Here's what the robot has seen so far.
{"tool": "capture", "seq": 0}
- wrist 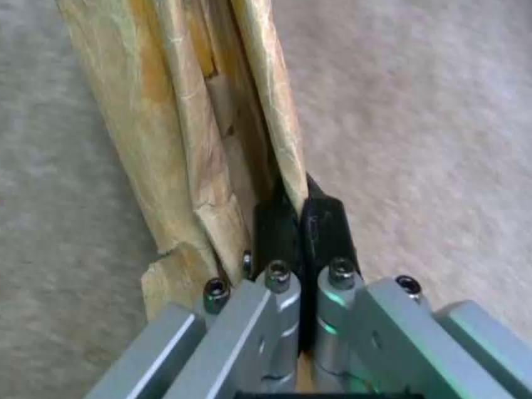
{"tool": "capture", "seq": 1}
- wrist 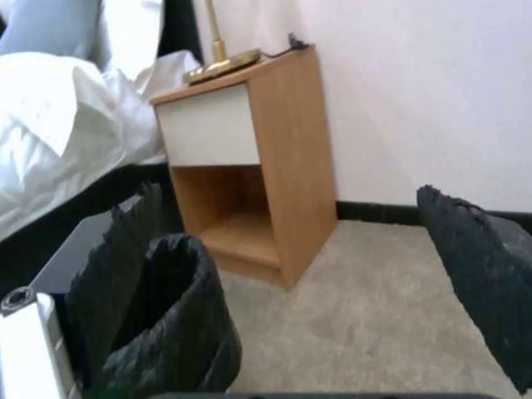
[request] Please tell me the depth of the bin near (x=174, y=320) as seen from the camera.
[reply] 0.393 m.
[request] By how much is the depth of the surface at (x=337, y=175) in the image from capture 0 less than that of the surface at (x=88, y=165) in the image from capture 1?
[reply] 0.613 m.
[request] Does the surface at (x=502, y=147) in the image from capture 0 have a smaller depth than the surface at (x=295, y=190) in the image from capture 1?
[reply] Yes.
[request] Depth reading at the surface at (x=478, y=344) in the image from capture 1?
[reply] 0.575 m.
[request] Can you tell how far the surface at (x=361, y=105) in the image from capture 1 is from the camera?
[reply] 0.892 m.
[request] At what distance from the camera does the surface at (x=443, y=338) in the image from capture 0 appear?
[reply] 0.068 m.
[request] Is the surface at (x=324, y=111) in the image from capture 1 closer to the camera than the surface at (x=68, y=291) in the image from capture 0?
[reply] No.
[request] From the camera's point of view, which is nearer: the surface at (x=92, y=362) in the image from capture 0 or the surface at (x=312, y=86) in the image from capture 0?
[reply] The surface at (x=92, y=362) in the image from capture 0.
